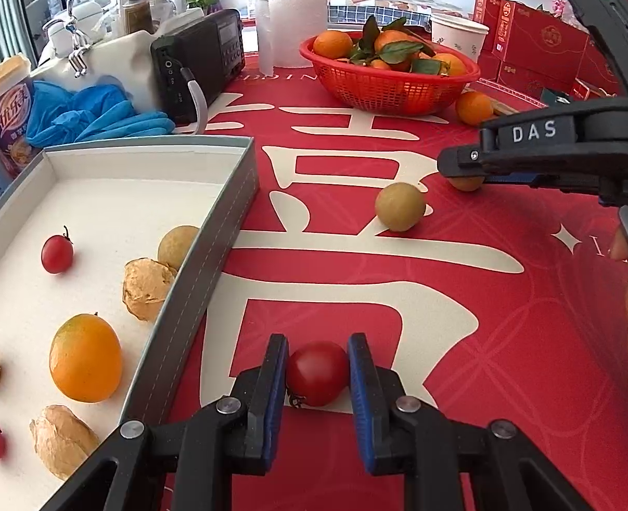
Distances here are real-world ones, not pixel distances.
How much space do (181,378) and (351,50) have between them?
0.286m

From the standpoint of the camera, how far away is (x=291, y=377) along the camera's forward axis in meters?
0.104

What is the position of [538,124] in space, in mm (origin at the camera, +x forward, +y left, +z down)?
(80, -73, -44)

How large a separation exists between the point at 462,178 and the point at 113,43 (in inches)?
11.38

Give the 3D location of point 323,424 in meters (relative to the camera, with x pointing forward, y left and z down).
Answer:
(0.106, -0.004, 0.062)

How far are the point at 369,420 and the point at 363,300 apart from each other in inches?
2.88

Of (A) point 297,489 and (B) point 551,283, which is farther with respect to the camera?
(B) point 551,283

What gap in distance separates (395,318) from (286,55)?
329 mm

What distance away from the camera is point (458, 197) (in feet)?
0.604

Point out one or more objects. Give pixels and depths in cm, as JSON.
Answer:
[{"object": "black radio", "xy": [199, 60], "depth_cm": 23.2}, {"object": "white tray", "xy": [241, 180], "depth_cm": 15.5}, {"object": "red cherry tomato", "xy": [316, 375], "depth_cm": 10.2}]

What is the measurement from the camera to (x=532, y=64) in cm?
90.7

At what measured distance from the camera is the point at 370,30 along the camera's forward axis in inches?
8.36

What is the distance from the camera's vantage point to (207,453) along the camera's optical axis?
57 millimetres

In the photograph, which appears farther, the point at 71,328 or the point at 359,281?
the point at 359,281

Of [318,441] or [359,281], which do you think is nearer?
[318,441]

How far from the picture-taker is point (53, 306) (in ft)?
0.438

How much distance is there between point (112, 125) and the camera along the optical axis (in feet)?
0.685

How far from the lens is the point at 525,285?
0.463ft
